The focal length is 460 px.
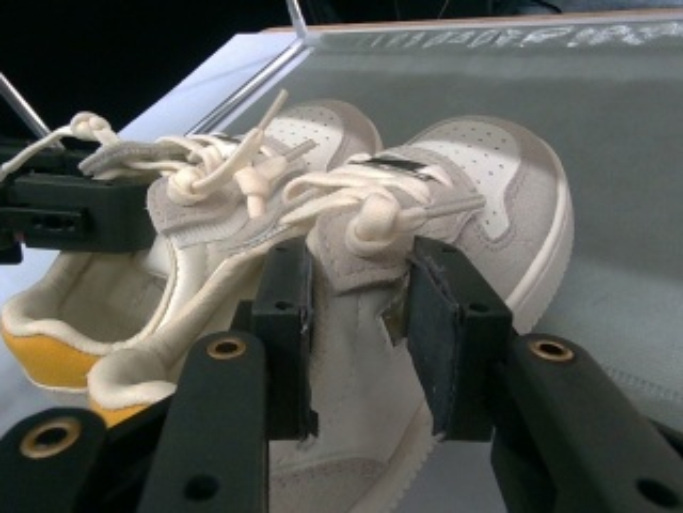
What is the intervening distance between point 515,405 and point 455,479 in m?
0.112

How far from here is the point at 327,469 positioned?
0.302ft

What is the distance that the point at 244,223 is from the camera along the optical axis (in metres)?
0.124

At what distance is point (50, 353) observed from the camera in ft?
0.402

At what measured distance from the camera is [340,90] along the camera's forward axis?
37.1cm

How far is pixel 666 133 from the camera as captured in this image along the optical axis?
236 millimetres

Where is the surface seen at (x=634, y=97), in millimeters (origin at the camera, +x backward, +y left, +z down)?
(-260, -159, -86)

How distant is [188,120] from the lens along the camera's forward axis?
0.427 meters

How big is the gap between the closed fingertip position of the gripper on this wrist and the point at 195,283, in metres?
0.041

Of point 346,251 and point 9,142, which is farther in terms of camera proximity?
point 9,142

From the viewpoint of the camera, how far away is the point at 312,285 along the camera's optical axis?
0.309 ft

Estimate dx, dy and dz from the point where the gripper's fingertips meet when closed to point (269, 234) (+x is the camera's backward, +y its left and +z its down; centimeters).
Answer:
(-0.2, 2.0, -1.4)

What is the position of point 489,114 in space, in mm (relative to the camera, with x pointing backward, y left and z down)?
(-291, -91, -87)

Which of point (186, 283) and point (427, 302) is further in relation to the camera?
point (186, 283)

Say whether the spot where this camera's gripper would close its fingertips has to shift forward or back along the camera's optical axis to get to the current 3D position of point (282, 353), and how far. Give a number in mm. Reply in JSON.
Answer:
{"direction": "back", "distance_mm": 39}

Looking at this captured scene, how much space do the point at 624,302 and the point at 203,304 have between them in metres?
0.161

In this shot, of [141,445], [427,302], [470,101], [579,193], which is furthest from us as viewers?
[470,101]

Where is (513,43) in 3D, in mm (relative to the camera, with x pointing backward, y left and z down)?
(-333, -121, -150)

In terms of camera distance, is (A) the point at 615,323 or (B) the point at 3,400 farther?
(B) the point at 3,400

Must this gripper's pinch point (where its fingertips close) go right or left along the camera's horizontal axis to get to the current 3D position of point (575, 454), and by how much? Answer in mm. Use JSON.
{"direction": "right", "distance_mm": 23}

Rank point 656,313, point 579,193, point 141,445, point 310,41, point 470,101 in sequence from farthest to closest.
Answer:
point 310,41 > point 470,101 > point 579,193 > point 656,313 > point 141,445

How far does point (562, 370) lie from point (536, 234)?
69 mm

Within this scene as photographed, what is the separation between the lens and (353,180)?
117mm

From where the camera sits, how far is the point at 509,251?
0.122 m

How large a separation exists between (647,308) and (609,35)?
0.206 metres

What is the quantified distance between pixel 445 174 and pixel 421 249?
36 mm

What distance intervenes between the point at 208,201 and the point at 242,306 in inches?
2.07
